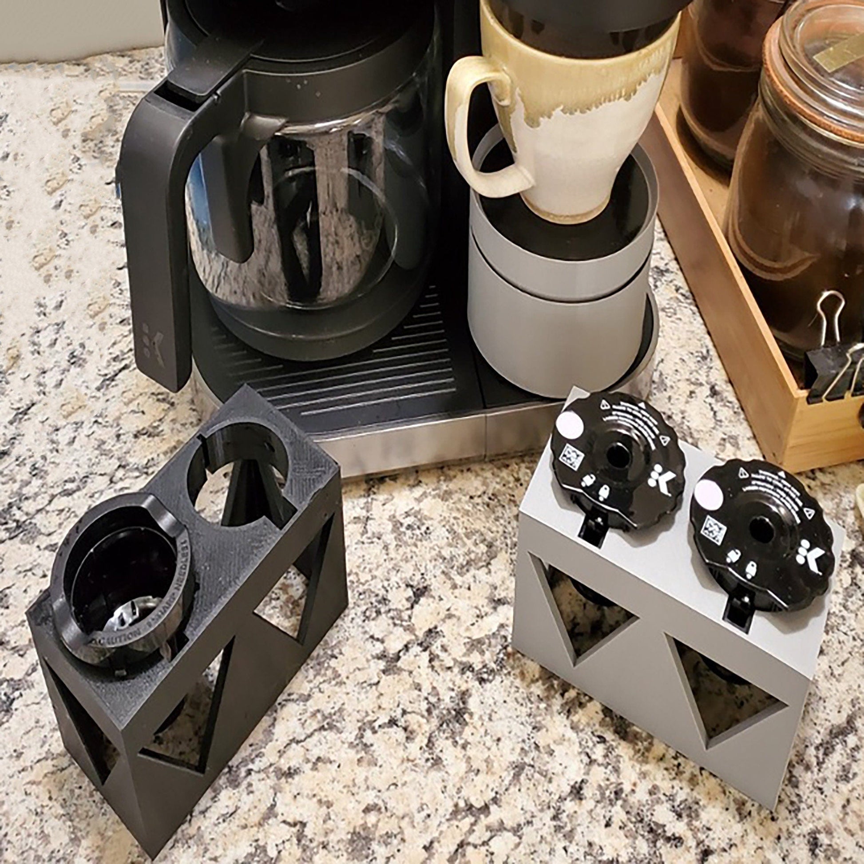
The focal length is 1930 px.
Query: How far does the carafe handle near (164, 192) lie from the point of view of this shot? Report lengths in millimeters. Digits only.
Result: 720
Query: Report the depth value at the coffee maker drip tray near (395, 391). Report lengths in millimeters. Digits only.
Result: 865
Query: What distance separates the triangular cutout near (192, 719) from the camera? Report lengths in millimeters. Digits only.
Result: 793
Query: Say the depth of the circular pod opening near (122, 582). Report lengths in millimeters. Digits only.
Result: 757
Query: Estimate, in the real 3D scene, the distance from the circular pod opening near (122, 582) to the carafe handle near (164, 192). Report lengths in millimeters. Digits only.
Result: 155
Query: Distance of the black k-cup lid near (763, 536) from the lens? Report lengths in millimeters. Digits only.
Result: 739
